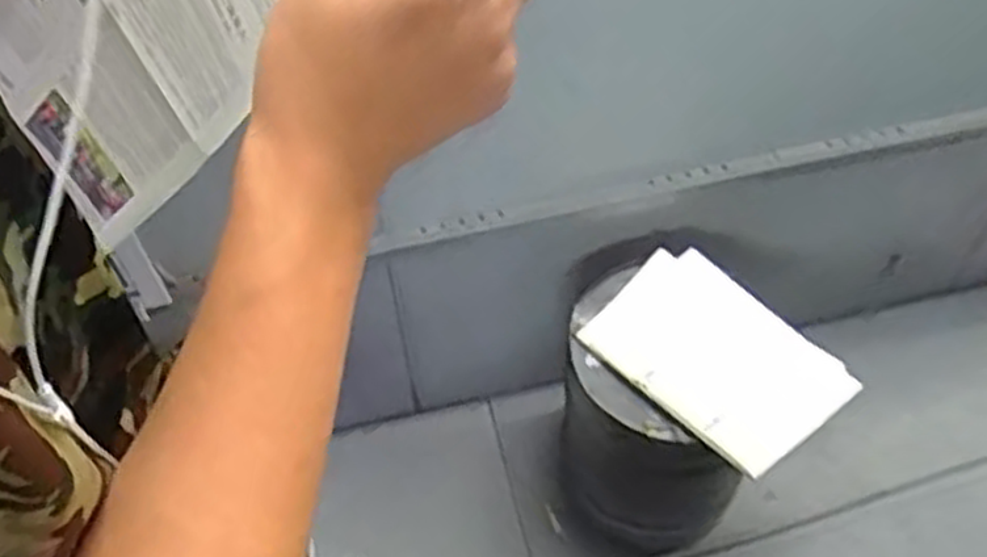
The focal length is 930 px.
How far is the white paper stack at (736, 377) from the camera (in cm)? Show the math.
Opposite edges: (624, 284), (812, 435)
Real span ≈ 29.0 cm
Span in pixels = sqrt((812 - 624)^2 + (435 - 284)^2) = 241 px
Distance from the camera = focal length * real span / span in pixels = 930 * 29.0 / 241 = 111.9 cm
